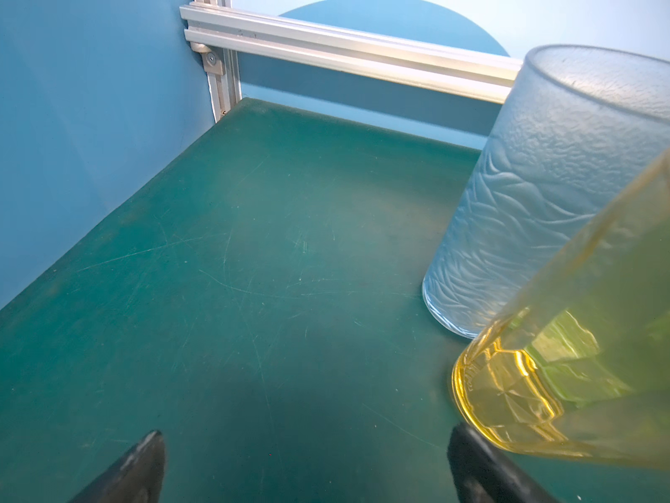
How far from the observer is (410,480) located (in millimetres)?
141

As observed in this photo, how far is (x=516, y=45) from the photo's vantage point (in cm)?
32.8

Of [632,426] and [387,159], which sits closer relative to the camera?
[632,426]

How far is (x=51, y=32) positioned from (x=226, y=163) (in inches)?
6.00

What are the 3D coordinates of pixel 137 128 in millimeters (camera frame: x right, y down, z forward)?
(-209, -121, 287)

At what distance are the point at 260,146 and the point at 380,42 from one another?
155 mm

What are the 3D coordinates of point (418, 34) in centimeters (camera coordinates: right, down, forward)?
(8.5, -21.2, 32.9)

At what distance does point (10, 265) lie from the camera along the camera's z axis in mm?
185

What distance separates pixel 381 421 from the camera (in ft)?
0.518

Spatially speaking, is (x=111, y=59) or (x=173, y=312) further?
(x=111, y=59)

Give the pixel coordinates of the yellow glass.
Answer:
(588, 340)

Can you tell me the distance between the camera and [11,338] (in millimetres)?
151

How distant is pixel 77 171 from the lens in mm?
231

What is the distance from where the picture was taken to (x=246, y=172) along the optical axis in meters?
0.292

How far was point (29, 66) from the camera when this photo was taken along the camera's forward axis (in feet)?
0.646

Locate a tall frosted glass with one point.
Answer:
(552, 187)

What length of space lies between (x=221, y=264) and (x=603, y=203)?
0.694ft

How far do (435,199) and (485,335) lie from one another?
0.593 ft

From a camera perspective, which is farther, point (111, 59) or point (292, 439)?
point (111, 59)
